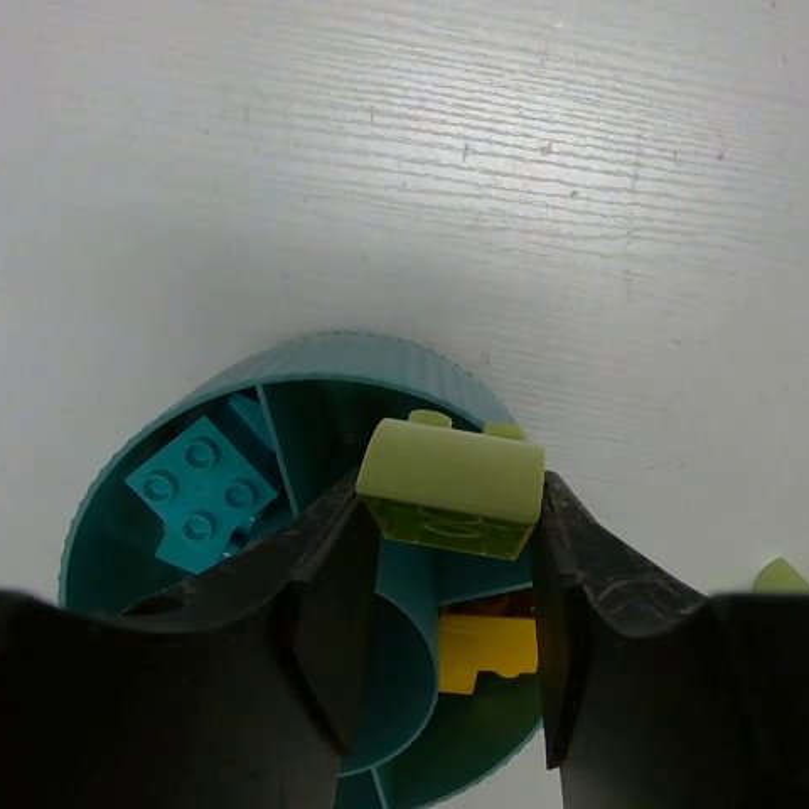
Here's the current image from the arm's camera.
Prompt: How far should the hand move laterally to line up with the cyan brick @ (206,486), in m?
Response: 0.074 m to the left.

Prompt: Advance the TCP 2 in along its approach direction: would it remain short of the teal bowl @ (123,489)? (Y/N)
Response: N.

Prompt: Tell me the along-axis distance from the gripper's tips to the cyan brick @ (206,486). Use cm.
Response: Around 2.1 cm.

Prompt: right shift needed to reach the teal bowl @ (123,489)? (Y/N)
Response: N.

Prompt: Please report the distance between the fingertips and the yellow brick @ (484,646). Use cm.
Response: Around 7.2 cm.

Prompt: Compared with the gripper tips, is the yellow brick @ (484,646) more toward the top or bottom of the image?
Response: Bottom.

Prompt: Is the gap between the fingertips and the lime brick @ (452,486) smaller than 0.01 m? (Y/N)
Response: N.

